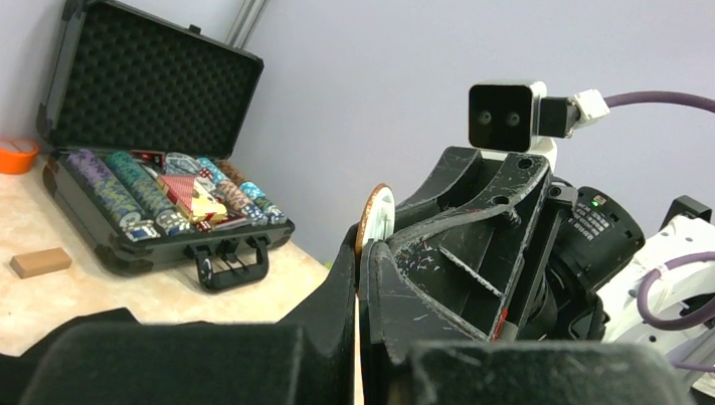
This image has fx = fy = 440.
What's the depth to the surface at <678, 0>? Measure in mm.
About 635 mm.
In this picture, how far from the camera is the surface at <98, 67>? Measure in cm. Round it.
About 59 cm.
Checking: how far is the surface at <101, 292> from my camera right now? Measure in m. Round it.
About 0.50 m.
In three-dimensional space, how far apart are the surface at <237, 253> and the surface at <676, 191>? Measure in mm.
About 700 mm.
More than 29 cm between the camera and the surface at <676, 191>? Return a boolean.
True
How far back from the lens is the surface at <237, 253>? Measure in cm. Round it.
About 67 cm.
